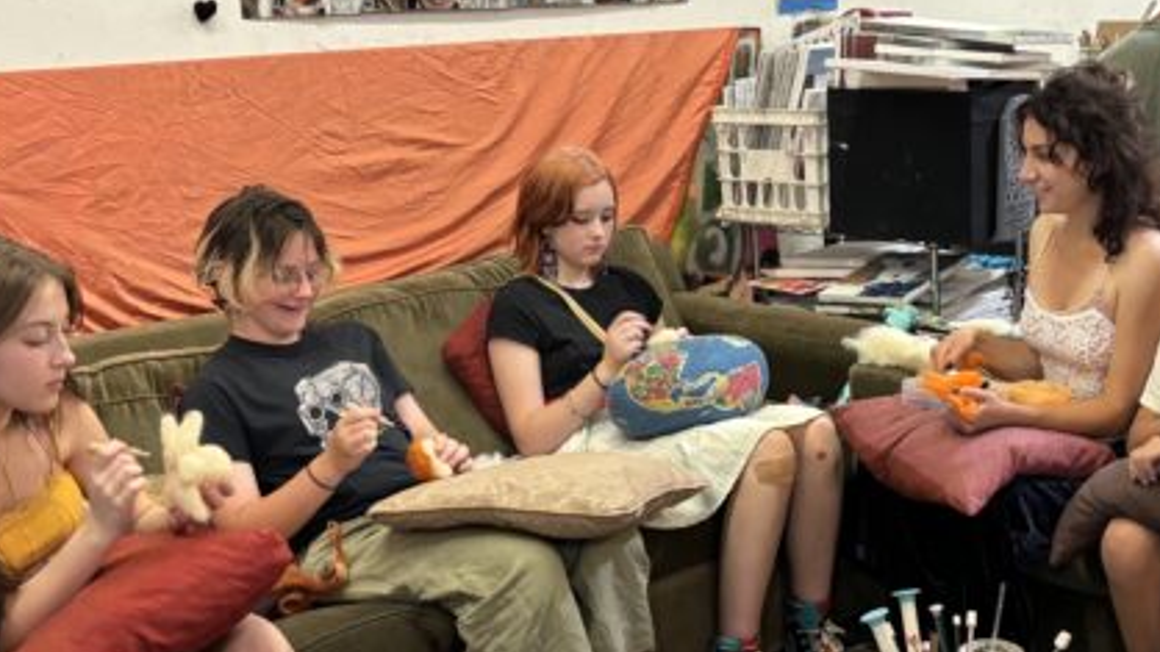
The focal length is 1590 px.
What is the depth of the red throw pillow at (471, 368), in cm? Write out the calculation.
Edge pixels: (484, 296), (502, 440)
True size ≈ 27.9 cm
Size in the image = √((502 - 484)² + (440 - 296)²) = 145 px
Distance = focal length · true size / size in the image = 1590 · 27.9 / 145 = 305.9 cm
